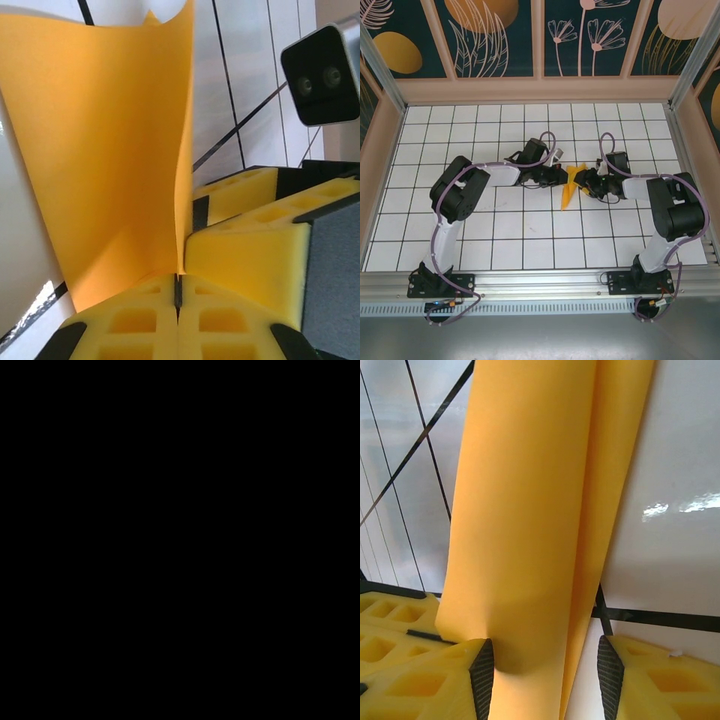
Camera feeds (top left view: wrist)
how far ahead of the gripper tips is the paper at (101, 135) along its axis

It's 3.4 cm.

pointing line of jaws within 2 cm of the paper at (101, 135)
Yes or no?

No.

